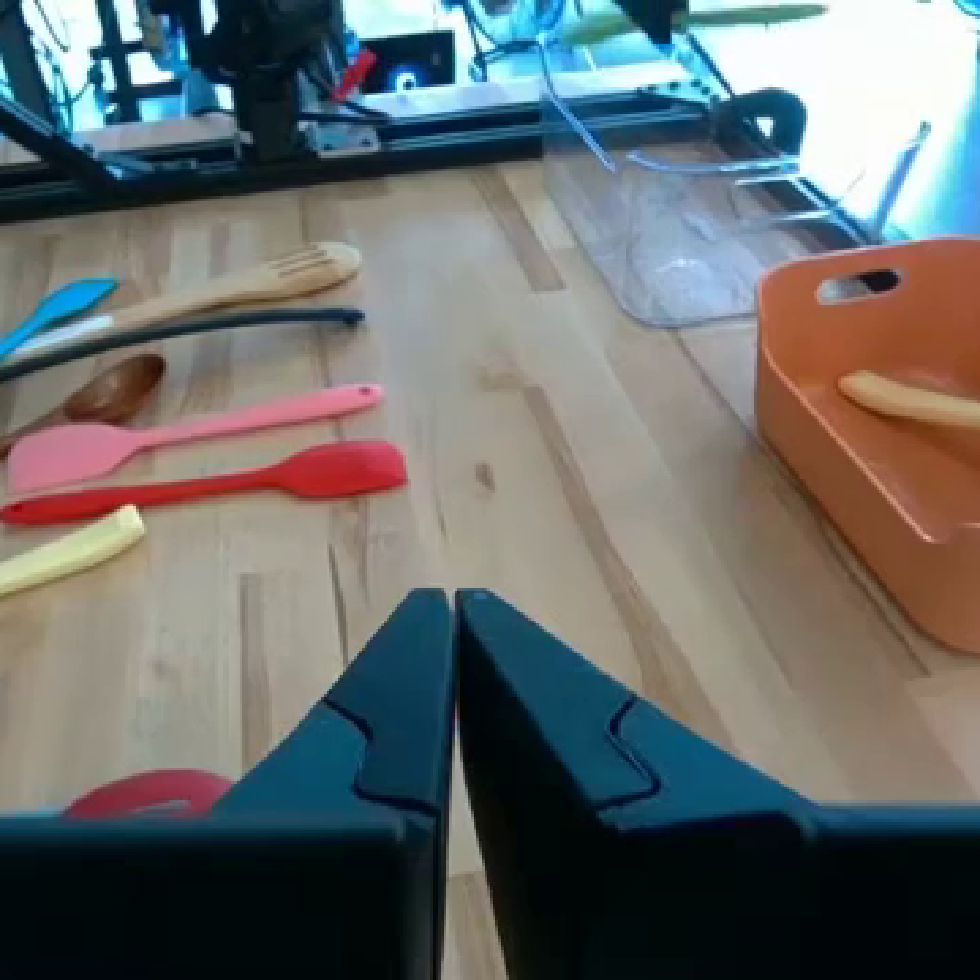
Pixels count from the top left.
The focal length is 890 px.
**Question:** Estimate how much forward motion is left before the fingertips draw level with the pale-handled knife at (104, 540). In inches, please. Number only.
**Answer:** 11.5

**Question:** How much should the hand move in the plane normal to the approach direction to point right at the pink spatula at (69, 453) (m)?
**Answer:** left by 0.181 and down by 0.096

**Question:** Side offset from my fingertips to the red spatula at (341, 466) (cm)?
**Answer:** left by 3.2

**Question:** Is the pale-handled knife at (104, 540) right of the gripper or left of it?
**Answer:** left

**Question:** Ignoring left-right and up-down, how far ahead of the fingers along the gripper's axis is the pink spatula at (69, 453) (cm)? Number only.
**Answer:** 36.0

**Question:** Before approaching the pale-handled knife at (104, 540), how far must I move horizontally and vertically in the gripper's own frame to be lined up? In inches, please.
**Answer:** left by 5.7 and down by 4.6

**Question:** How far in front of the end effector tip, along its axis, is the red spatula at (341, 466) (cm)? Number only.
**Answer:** 33.9

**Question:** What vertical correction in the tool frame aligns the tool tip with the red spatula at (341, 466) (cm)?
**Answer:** down by 9.7

